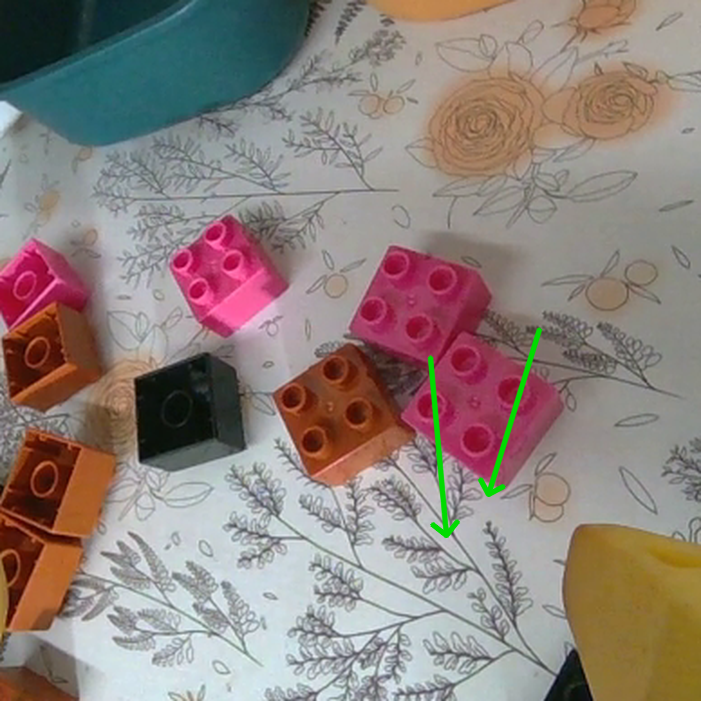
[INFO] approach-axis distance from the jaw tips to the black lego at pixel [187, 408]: 5.2 in
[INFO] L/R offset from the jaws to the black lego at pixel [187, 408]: left by 1.2 in
